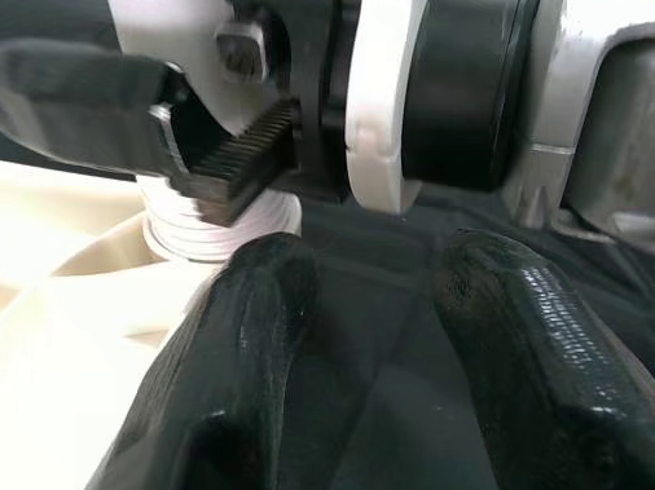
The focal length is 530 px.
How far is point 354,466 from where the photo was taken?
21.5 centimetres

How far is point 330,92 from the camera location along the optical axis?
10.3 cm

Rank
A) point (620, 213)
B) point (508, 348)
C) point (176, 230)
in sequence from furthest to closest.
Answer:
point (176, 230)
point (620, 213)
point (508, 348)

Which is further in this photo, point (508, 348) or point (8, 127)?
point (8, 127)

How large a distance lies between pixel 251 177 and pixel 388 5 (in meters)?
0.041

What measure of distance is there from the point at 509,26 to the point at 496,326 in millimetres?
56

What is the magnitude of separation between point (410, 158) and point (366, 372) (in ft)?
0.534

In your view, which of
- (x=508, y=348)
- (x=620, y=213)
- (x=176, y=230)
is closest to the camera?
(x=508, y=348)

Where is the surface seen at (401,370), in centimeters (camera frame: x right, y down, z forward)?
(3.5, 5.9, 24.9)

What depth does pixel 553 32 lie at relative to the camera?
87 mm

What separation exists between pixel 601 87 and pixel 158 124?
0.079 m

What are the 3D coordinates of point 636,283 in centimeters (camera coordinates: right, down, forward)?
(16.7, 2.1, 28.4)

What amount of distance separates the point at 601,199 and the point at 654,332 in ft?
0.692

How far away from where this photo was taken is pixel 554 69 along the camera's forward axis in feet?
0.286

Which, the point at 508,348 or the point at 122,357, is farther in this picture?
the point at 122,357

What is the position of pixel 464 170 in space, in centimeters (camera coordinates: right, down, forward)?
(2.7, -1.5, 10.4)

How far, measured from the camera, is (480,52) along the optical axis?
0.307ft

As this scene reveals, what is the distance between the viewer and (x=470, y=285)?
0.272 ft

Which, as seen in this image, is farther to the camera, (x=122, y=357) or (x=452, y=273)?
(x=122, y=357)

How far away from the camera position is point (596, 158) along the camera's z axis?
0.307 ft

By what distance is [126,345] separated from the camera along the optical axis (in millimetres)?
212

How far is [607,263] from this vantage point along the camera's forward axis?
29.5cm

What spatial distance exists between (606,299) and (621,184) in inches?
8.48
